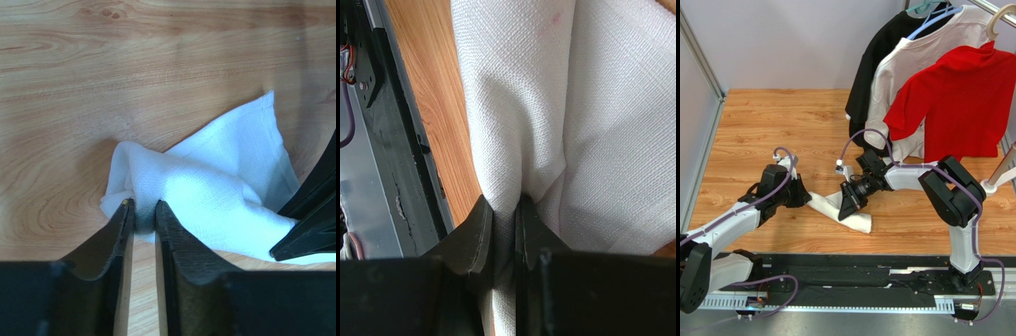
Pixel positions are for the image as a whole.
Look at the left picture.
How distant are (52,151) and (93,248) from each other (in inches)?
3.62

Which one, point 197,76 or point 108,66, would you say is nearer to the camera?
point 108,66

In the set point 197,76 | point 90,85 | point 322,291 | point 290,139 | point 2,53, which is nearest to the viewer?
point 322,291

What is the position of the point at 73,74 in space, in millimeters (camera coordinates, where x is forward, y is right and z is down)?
(161, -52, -50)

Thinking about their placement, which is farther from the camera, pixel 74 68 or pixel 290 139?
pixel 290 139

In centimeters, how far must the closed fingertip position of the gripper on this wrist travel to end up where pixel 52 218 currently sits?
5.7

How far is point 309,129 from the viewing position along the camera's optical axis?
256mm

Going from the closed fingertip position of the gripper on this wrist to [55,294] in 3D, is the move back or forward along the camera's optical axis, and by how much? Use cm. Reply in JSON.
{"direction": "back", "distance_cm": 11.6}

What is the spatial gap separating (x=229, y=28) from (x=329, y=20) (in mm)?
100

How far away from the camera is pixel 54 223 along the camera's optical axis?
0.548 feet

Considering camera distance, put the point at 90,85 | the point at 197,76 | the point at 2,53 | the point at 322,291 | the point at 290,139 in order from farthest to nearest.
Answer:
the point at 290,139 > the point at 197,76 > the point at 90,85 > the point at 2,53 > the point at 322,291

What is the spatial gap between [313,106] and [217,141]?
0.10 metres

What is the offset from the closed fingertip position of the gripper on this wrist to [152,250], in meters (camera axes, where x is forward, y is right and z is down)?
(0.052, 0.001, 0.034)

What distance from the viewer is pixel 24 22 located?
147 millimetres

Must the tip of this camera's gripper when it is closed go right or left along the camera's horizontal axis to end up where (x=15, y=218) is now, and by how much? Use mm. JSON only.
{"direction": "left", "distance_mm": 71}

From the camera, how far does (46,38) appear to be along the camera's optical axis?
152mm

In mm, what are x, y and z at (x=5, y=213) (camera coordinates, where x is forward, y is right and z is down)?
(154, -86, 24)

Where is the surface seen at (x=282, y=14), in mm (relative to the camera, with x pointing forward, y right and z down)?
(225, 82, -111)

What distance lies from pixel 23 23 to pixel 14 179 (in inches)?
3.12

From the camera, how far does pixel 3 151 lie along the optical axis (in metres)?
0.15

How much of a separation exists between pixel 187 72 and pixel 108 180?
0.279 ft

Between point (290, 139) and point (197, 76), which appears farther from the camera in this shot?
point (290, 139)

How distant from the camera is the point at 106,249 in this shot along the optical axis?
0.09m

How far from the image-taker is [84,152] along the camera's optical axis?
170 mm

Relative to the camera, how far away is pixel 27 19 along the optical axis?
5.78 inches

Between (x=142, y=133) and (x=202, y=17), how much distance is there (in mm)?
84

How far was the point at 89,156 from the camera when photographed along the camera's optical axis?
17.2 centimetres
